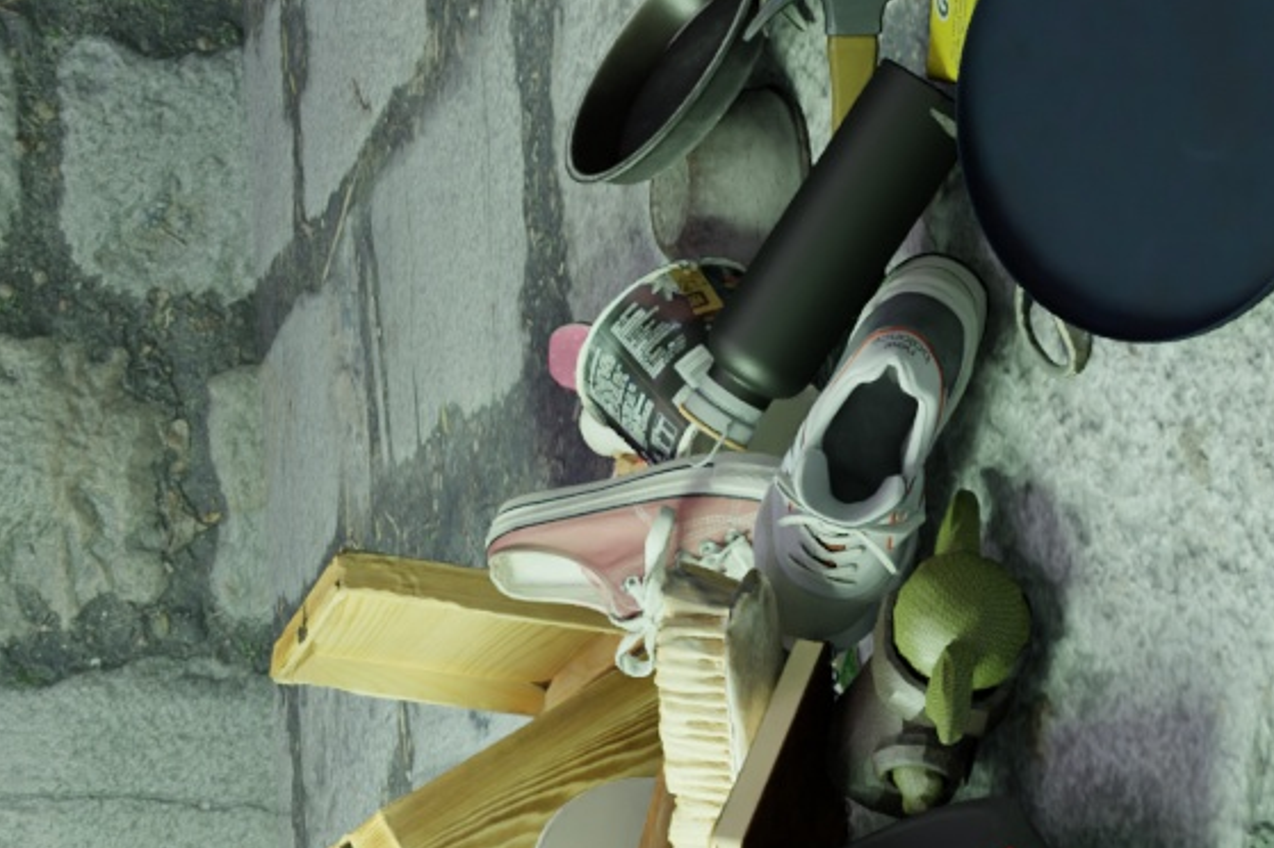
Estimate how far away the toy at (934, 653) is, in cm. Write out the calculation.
Edges: (982, 518), (845, 793)
Actual size across the line of sight ≈ 15.7 cm
Apparent size = √((982 - 845)² + (793 - 518)²) = 307 px
Focal length ≈ 2090 px
Depth = focal length × actual size / apparent size = 2090 × 15.7 / 307 = 106.9 cm
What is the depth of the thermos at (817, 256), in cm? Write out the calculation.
Edges: (935, 82), (689, 454)
Actual size across the line of sight ≈ 23.3 cm
Apparent size = √((935 - 689)² + (454 - 82)²) = 446 px
Depth = focal length × actual size / apparent size = 2090 × 23.3 / 446 = 109.2 cm
